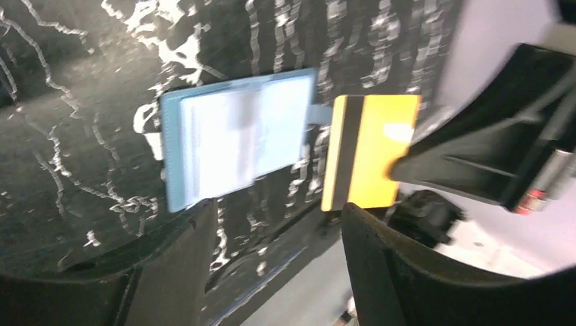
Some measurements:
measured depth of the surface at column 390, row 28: 39.6 cm
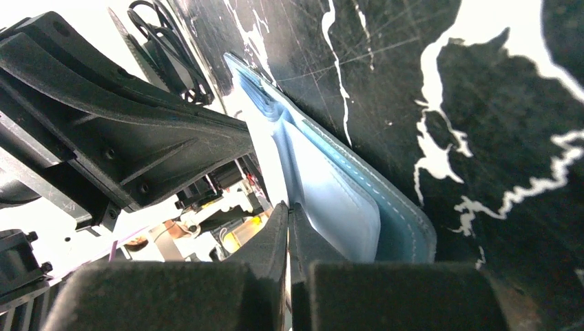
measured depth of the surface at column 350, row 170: 9.1 cm
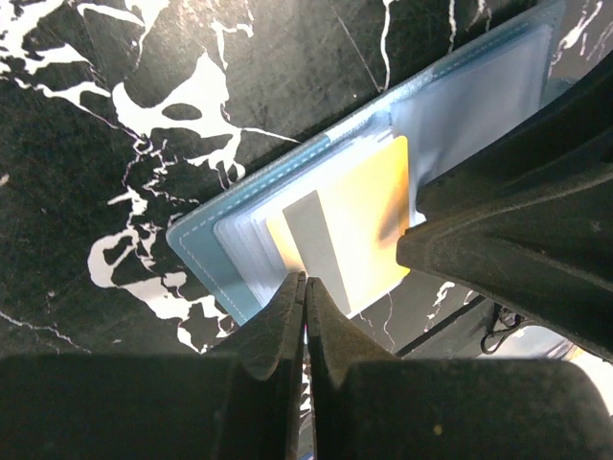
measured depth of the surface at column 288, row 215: 13.7 cm
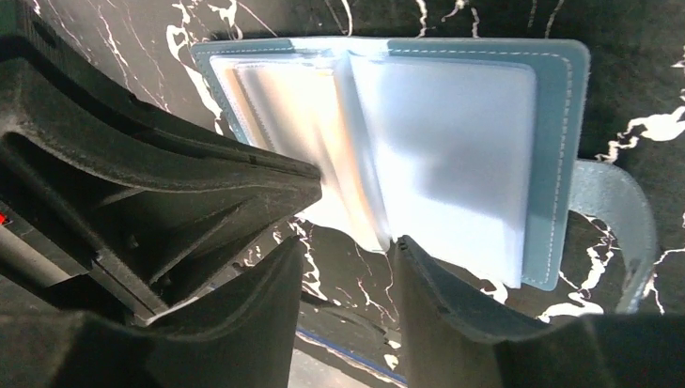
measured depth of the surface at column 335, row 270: 27.7 cm
